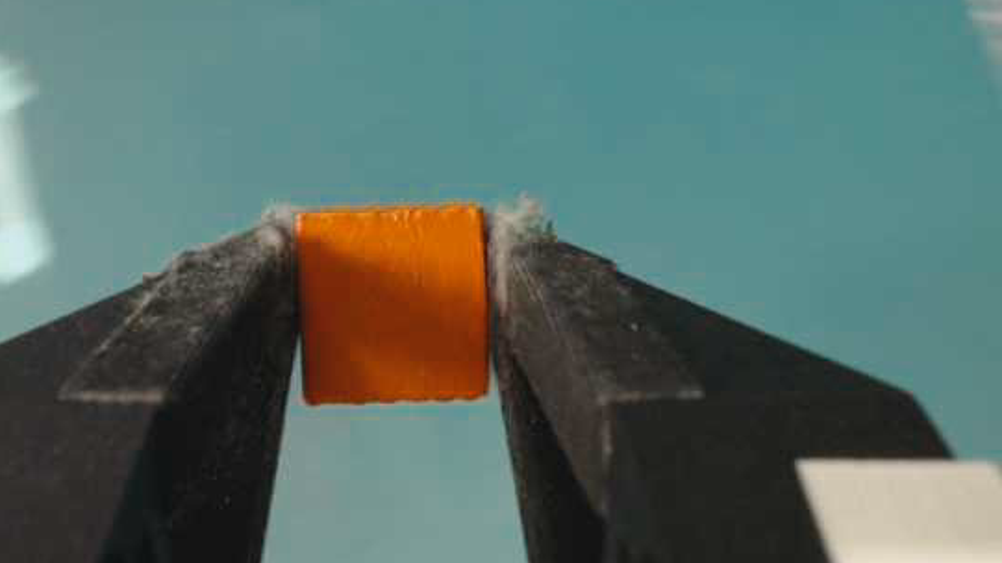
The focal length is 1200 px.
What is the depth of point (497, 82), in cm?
36.3
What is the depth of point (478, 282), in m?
0.139
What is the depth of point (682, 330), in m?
0.106
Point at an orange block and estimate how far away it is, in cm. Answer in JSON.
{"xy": [393, 304], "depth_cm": 13.9}
